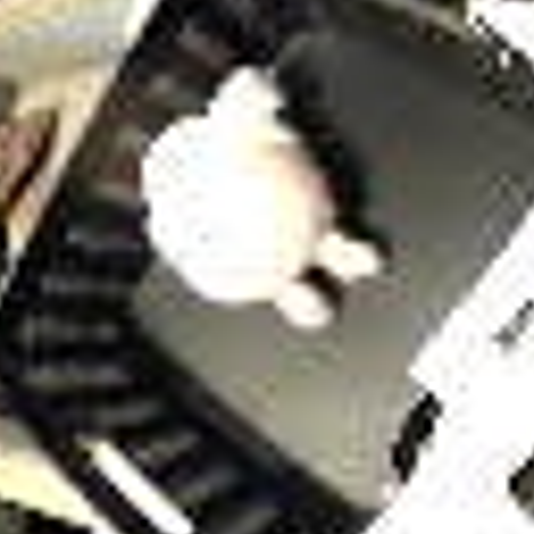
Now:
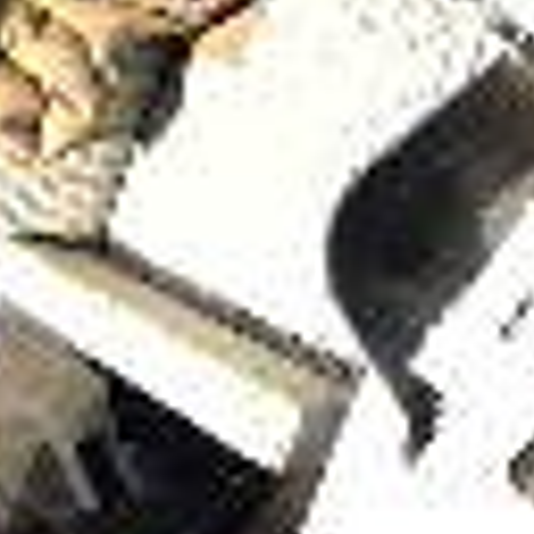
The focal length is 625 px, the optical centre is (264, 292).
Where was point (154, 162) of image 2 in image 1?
out of view
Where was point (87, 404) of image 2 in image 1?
out of view
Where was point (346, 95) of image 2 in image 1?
hidden
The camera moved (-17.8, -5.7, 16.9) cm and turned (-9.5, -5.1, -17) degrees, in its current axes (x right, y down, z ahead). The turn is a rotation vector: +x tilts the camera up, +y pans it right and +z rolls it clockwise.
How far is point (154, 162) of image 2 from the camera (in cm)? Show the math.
In image 1: out of view, so can't triangulate
Depth by eye: about 94.6 cm
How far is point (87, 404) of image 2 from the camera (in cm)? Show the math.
In image 1: out of view, so can't triangulate
Depth by eye: about 106.3 cm
